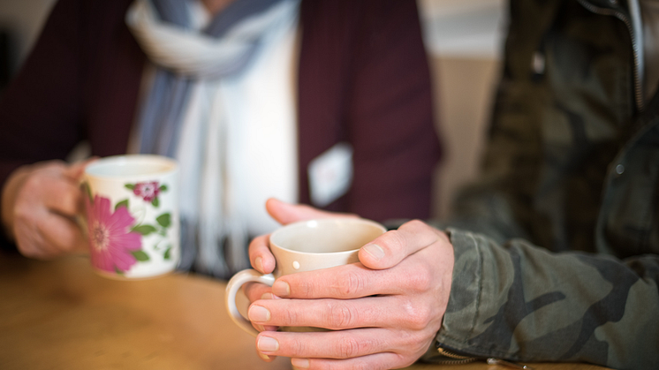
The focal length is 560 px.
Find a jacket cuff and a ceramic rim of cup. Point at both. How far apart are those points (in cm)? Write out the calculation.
Jacket cuff: at (463, 291), depth: about 40.4 cm
Ceramic rim of cup: at (316, 222), depth: about 42.8 cm
Offset across the image: about 11.7 cm
Depth offset = 42.8 - 40.4 = 2.4 cm
Distance = sqrt(offset across the image^2 + depth offset^2) = sqrt(11.7^2 + 2.4^2) = 11.9 cm
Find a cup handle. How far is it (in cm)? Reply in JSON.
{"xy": [233, 291], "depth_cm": 39.5}
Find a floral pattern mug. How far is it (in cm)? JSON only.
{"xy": [132, 215], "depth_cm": 46.5}
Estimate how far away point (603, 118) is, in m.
0.600
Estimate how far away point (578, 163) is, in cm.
64.4
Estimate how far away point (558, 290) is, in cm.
42.0
